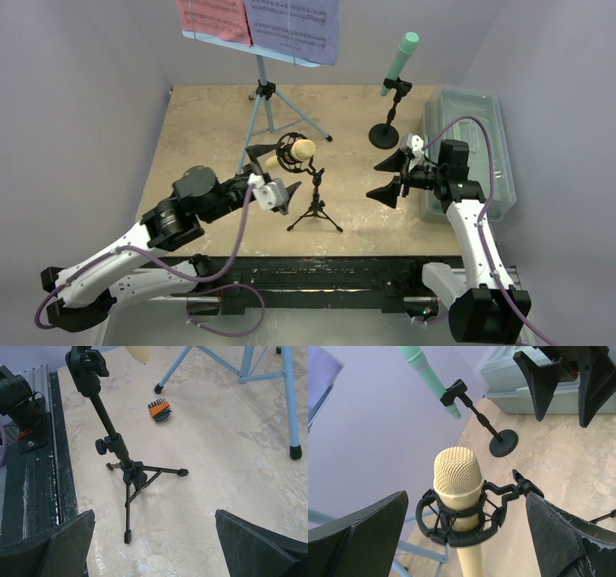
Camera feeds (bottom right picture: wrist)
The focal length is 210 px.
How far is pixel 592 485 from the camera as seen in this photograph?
1.476 feet

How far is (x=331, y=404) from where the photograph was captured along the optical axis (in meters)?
0.619

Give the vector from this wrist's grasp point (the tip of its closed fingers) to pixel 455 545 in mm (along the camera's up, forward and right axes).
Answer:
(-57, 54, -9)

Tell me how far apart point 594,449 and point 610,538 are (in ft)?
1.675

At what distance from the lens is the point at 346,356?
0.635m

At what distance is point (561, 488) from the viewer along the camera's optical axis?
49.5 centimetres

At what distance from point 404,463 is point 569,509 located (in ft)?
1.848

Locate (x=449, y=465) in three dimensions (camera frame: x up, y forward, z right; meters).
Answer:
(-0.003, 0.188, -0.011)

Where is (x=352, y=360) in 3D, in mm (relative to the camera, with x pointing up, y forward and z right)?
(305, 645, -328)

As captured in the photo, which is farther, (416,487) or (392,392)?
(416,487)

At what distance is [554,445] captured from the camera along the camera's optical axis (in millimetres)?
573

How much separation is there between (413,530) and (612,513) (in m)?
0.643

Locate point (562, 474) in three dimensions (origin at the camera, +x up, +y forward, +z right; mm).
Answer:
(-33, 512, 258)

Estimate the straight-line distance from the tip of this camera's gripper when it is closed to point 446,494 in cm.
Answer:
5.0

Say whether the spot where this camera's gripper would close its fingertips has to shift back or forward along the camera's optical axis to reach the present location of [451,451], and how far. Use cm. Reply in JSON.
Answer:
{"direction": "forward", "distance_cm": 5.0}

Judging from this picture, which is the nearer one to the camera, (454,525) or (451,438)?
(454,525)

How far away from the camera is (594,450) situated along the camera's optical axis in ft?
1.603

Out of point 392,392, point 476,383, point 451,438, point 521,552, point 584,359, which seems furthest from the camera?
point 476,383

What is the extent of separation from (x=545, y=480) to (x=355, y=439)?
1.895 feet

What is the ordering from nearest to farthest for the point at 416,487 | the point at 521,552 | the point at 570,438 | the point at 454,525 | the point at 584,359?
the point at 454,525
the point at 584,359
the point at 521,552
the point at 570,438
the point at 416,487

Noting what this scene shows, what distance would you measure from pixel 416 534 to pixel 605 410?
2.336 ft

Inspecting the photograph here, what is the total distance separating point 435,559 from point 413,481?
335mm

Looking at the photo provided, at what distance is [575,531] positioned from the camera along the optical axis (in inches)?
3.00

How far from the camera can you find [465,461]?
7.45 inches

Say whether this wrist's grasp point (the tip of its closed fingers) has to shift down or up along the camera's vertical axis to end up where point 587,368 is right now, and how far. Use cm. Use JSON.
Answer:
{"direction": "up", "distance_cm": 14.3}

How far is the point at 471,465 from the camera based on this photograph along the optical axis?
190mm

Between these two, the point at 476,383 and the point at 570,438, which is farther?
the point at 476,383
